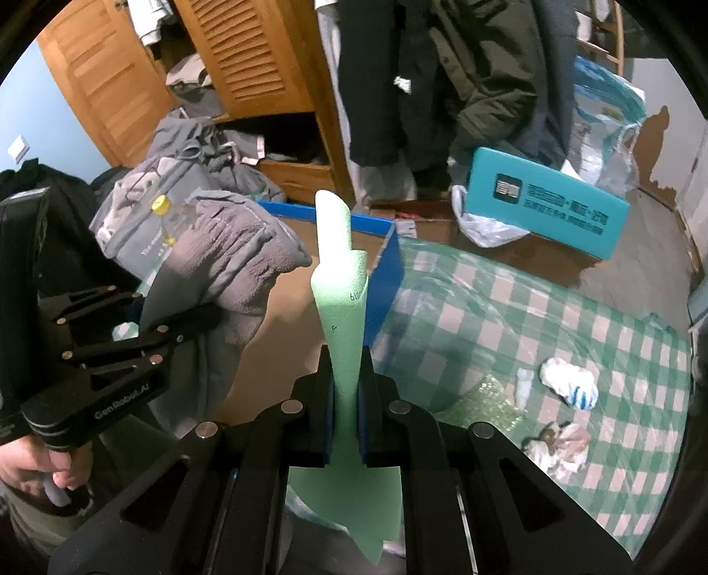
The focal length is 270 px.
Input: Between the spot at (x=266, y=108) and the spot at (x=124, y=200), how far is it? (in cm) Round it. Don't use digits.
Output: forty-nine centimetres
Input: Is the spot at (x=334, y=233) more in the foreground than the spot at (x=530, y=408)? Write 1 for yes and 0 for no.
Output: 1
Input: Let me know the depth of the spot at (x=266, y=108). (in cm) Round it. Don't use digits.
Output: sixty-nine centimetres
